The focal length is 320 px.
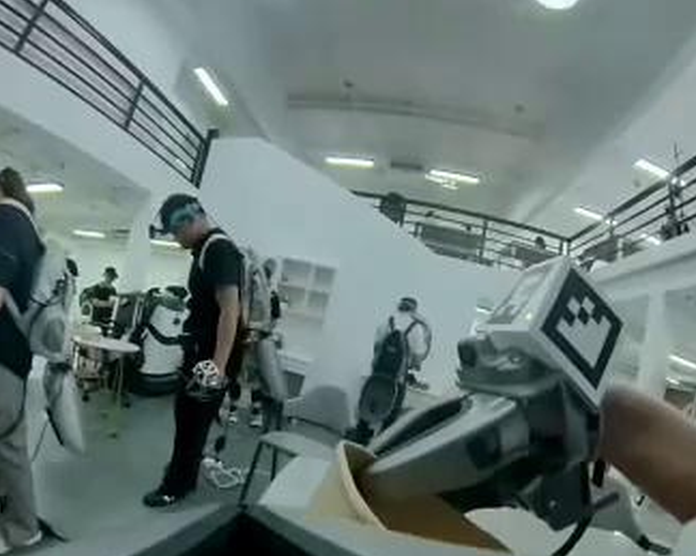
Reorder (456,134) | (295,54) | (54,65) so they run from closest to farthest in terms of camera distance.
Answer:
(54,65) → (295,54) → (456,134)

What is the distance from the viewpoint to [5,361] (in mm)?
569

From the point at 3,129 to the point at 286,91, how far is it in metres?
5.130

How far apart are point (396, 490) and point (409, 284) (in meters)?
3.717

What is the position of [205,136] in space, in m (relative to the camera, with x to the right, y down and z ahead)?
(-2.111, -2.359, 4.788)

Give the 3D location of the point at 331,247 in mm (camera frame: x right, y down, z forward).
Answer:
(-179, -351, 3889)

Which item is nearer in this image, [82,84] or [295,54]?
[82,84]

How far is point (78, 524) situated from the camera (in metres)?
0.765

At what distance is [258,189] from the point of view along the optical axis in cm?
411.2

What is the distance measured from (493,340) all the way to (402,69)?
608.5 centimetres

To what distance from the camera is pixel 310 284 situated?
149.96 inches

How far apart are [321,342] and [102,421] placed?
8.000ft

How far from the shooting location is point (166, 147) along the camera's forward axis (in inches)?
142.76

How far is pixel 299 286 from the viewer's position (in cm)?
381.8

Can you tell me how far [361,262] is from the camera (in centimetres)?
385.6

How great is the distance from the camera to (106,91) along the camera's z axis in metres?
2.678

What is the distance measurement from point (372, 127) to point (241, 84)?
2832 millimetres

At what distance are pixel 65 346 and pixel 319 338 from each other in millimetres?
3035

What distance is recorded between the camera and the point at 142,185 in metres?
3.229

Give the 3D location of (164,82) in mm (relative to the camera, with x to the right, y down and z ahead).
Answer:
(-2139, -2671, 3585)

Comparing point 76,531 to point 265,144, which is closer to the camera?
point 76,531

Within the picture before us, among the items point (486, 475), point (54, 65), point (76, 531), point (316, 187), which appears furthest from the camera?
point (316, 187)

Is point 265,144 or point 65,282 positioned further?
point 265,144
